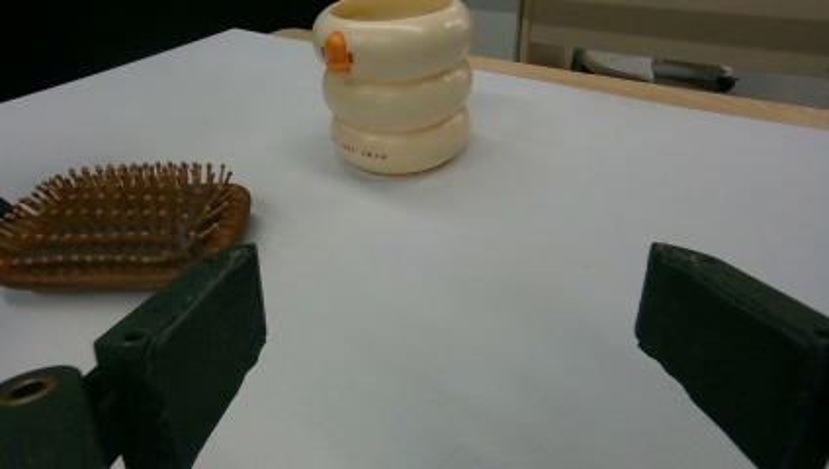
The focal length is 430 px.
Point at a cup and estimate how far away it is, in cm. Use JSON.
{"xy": [392, 43], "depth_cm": 23.6}
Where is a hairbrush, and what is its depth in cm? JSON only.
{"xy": [110, 229], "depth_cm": 22.6}
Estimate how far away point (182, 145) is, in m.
0.354
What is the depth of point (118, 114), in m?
0.411
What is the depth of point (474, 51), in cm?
147.6
